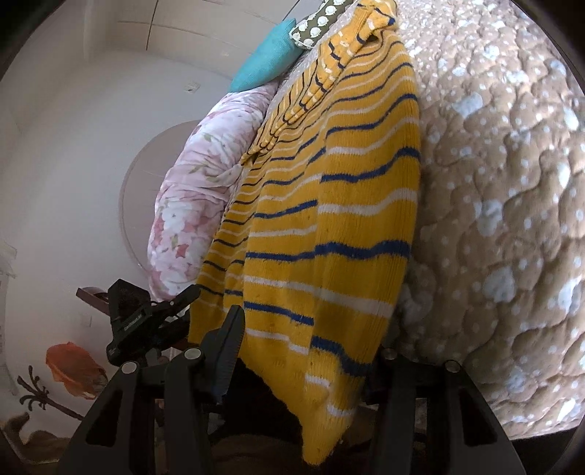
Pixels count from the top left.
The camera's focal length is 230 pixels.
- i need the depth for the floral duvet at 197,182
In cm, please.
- The camera is 67 centimetres from the floral duvet at 197,182.
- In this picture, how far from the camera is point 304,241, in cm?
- It's roughly 15 centimetres from the lens.
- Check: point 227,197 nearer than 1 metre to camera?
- yep
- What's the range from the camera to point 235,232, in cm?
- Depth: 34 centimetres.
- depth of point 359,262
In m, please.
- Approximately 0.09 metres.
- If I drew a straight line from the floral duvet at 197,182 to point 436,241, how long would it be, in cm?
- ~73 centimetres
